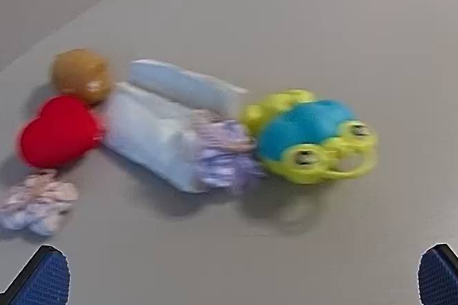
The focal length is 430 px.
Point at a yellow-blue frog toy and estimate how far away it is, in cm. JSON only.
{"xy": [306, 138], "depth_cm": 20.4}
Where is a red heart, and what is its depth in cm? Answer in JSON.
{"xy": [64, 132], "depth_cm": 21.7}
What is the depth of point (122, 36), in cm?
31.2
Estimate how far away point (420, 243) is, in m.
0.196
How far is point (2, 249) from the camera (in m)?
0.190
